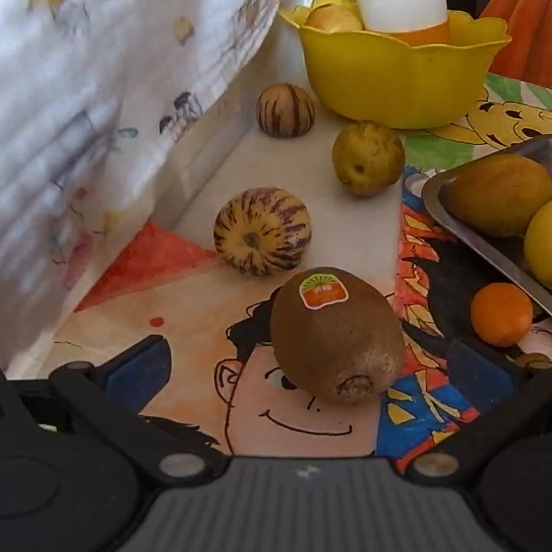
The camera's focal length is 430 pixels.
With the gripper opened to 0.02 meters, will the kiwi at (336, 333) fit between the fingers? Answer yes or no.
No.
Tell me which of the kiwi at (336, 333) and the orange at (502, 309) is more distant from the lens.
The orange is the more distant one.
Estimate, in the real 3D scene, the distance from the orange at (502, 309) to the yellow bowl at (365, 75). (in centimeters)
21.9 centimeters
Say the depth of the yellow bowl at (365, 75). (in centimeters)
Roughly 33.1 centimeters from the viewpoint.
